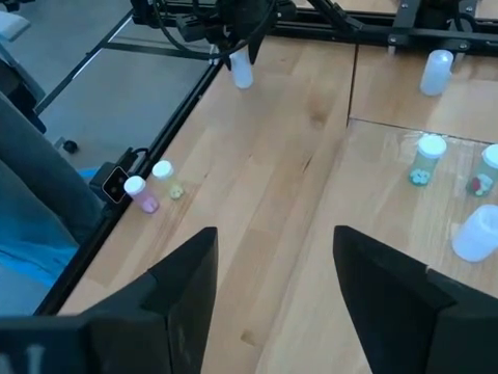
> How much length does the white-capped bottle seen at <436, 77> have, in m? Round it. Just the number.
0.07
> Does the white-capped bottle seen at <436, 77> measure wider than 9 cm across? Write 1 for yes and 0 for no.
0
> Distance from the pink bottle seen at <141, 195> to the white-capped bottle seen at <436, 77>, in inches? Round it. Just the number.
18
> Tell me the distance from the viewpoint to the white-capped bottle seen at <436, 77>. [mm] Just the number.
498
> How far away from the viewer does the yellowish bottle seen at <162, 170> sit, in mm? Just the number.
447
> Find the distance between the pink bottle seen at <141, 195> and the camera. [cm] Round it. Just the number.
46
